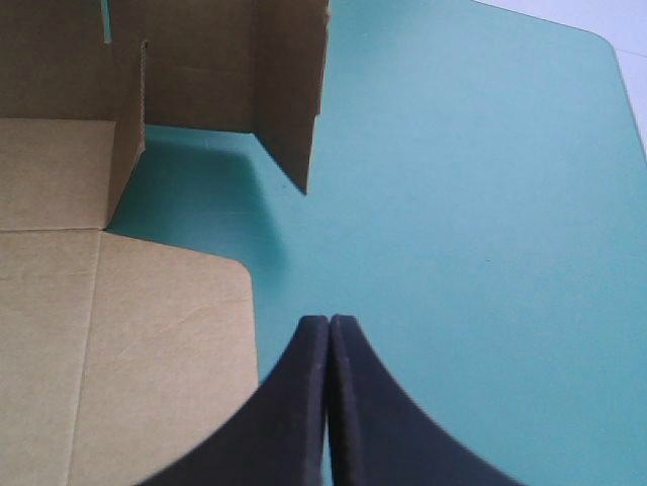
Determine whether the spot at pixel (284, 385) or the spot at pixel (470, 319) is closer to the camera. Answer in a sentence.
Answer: In this photo, of the spot at pixel (284, 385) and the spot at pixel (470, 319), the one closer to the camera is the spot at pixel (284, 385).
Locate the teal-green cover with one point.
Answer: (476, 203)
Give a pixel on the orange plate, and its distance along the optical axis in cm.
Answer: No orange plate in view, so I can't say.
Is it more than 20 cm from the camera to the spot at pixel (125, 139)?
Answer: yes
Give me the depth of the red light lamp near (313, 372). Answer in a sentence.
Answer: I don't see the red light lamp anywhere in the frame.
